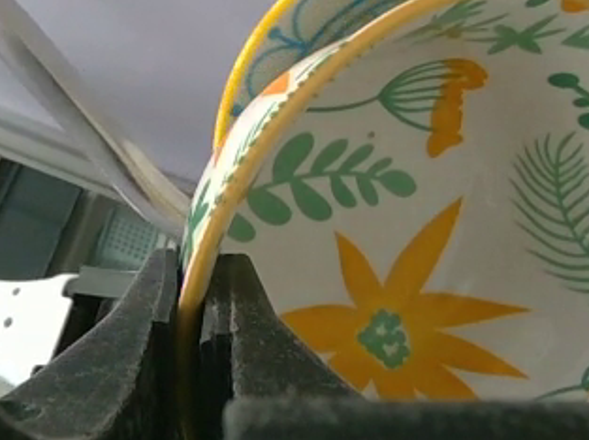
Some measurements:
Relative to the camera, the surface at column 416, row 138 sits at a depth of 17.5 cm.
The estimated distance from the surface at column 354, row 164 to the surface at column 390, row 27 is 4.4 cm.
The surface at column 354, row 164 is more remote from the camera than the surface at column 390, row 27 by 3.9 cm.
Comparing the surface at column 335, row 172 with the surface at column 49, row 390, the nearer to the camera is the surface at column 49, row 390.
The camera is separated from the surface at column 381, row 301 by 18.2 cm.
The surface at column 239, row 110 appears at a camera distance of 18.0 cm.
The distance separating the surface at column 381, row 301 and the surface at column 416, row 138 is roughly 4.0 cm.
